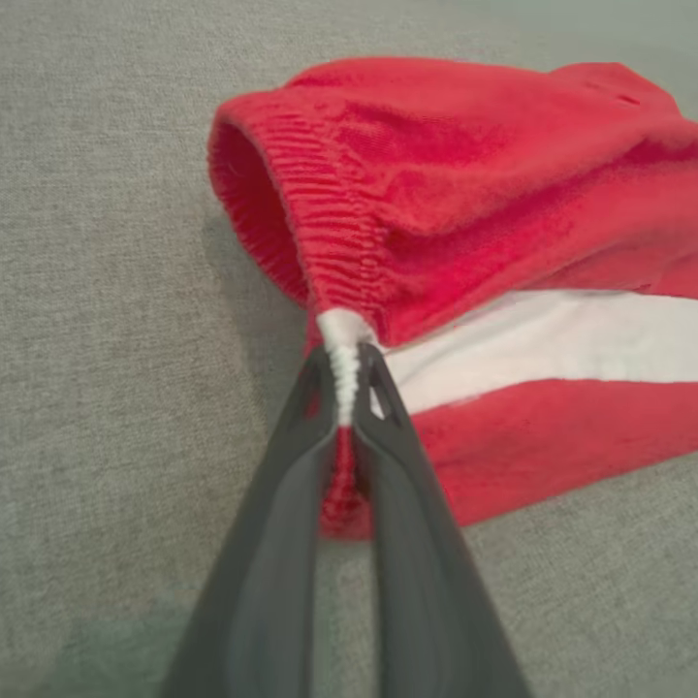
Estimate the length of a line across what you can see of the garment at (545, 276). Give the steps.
Real size ≈ 14.0 cm
Edges: (468, 64), (616, 473)
Size in pixels = √((616 − 468)² + (473 − 64)²) = 435 px
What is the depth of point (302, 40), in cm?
24.0
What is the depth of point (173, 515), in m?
0.115
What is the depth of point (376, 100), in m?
0.111
